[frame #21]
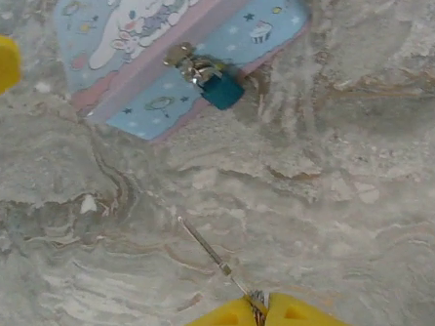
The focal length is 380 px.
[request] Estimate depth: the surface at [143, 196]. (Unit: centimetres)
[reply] Seen from the camera, the surface at [143, 196] lies at a depth of 33.0cm.
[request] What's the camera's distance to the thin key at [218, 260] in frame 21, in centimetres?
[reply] The depth of the thin key at [218, 260] in frame 21 is 26.6cm.
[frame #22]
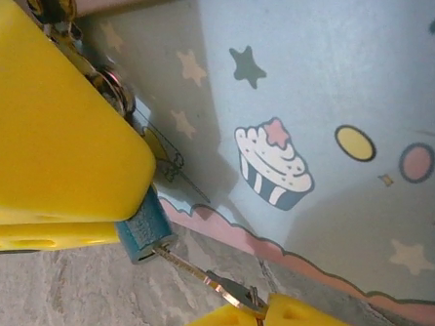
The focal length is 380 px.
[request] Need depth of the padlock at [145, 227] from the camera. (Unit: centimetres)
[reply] In this image, the depth of the padlock at [145, 227] is roughly 8.6cm.
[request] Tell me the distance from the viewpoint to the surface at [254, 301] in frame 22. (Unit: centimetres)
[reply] The distance between the lens and the surface at [254, 301] in frame 22 is 8.5cm.
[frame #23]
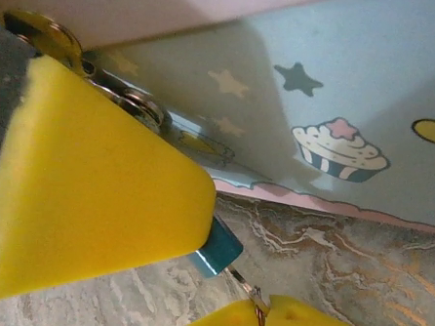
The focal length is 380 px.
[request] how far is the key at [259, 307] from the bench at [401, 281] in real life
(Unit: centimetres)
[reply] Taking depth into account, the bench at [401, 281] and the key at [259, 307] are 3.7cm apart.
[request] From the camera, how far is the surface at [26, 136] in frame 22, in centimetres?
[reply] The camera sees the surface at [26, 136] in frame 22 at a depth of 6.6cm.
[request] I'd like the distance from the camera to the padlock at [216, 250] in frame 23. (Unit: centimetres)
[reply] The padlock at [216, 250] in frame 23 lies at roughly 7.7cm from the camera.
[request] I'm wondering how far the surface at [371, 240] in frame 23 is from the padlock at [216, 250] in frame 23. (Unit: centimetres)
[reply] As the crow flies, the padlock at [216, 250] in frame 23 to the surface at [371, 240] in frame 23 is 4.7cm.
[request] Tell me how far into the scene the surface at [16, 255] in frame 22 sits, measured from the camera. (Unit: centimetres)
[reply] The distance between the camera and the surface at [16, 255] in frame 22 comes out to 26.2cm.
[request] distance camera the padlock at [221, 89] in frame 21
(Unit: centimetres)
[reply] The distance between the camera and the padlock at [221, 89] in frame 21 comes out to 28.2cm.
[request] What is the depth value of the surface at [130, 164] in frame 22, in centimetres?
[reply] From where the picture was taken, the surface at [130, 164] in frame 22 is about 8.1cm away.
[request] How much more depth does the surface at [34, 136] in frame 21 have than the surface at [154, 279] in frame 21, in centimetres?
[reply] The surface at [34, 136] in frame 21 is more remote from the camera than the surface at [154, 279] in frame 21 by 14.8cm.
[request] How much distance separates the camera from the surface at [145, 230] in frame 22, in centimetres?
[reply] The estimated depth of the surface at [145, 230] in frame 22 from the camera is 8.6cm.
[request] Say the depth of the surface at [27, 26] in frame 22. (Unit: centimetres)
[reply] Measured from the camera, the surface at [27, 26] in frame 22 is 6.7cm away.
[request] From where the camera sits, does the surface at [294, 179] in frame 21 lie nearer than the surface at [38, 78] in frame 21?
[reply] yes
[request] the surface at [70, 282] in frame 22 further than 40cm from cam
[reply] no
